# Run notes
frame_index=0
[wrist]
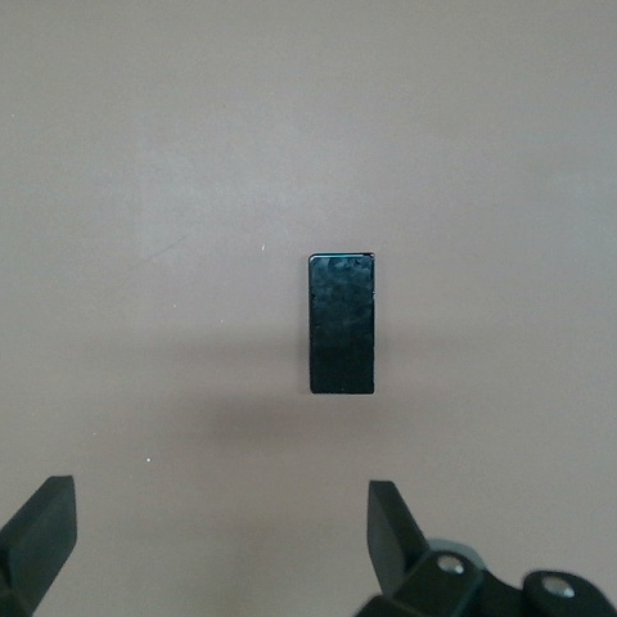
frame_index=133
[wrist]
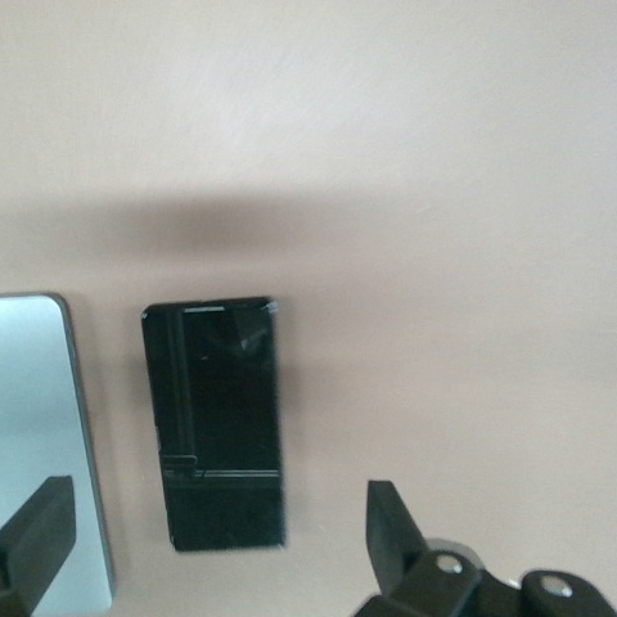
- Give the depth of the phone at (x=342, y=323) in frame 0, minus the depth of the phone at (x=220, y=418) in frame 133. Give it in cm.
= 26.7
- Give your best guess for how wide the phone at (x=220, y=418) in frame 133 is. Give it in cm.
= 6.8
